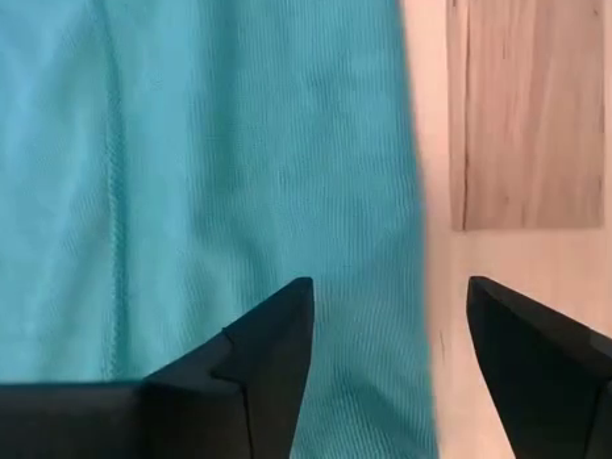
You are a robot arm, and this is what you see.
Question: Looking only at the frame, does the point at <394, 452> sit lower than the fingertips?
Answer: Yes.

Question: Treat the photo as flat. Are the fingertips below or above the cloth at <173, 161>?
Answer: In the photo, the fingertips are below the cloth at <173, 161>.

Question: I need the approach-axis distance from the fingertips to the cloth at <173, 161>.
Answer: 5.3 centimeters in the pointing direction.

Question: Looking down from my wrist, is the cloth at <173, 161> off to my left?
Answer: Yes

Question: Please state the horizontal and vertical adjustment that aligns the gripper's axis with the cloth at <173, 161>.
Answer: Move the gripper 7.6 centimeters left and 2.6 centimeters up.

